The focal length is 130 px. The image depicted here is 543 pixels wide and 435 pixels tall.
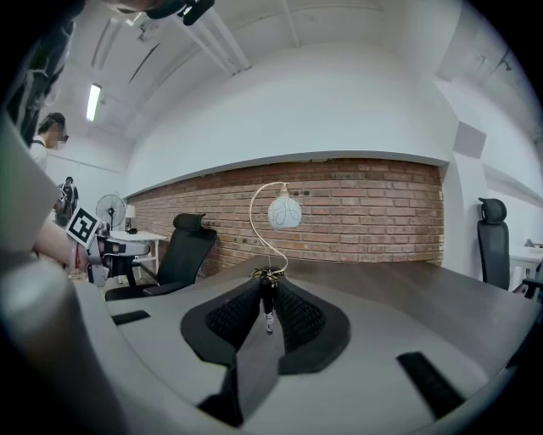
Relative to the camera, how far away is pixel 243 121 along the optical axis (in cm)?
93.1

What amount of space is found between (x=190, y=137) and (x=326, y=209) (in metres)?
1.587

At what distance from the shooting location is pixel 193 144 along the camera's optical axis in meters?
1.141

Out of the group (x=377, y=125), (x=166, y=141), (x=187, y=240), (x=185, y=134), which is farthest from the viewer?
(x=166, y=141)

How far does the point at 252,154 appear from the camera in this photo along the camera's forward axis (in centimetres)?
86.4

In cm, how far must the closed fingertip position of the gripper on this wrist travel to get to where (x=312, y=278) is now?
50.3

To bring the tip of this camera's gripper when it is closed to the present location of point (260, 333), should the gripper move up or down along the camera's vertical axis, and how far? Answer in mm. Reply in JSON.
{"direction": "down", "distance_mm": 209}

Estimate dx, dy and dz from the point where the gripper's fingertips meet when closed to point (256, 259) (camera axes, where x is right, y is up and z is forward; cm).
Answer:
(-8.5, -22.5, 67.0)

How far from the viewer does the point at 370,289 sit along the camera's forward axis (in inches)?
14.62

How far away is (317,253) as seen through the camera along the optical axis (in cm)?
78.7

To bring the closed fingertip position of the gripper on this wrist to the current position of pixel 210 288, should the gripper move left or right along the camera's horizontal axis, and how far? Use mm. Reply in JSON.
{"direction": "left", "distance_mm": 201}

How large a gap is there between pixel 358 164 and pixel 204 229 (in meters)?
1.283

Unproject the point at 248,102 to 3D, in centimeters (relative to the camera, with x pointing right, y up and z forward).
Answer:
(-21.2, 103.7, 94.3)

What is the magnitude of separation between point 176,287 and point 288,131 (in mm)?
1161

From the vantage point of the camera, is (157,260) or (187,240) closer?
(187,240)

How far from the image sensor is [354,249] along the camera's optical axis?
2.339 ft

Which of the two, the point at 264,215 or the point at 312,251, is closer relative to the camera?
the point at 312,251

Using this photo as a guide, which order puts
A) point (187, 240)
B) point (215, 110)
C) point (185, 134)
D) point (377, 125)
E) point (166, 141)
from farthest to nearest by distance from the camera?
point (166, 141), point (185, 134), point (215, 110), point (187, 240), point (377, 125)

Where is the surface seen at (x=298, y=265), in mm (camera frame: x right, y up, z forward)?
(153, -285, 692)

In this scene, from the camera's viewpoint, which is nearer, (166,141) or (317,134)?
(317,134)

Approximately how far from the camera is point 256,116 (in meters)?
0.890

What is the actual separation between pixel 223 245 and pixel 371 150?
4.152ft

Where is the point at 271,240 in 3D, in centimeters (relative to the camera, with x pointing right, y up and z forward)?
(-0.1, -18.2, 90.1)

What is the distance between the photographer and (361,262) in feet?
2.212

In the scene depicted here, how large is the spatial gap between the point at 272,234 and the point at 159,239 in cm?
136.2

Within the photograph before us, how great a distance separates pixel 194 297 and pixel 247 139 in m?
1.015

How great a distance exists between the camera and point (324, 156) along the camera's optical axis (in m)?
0.752
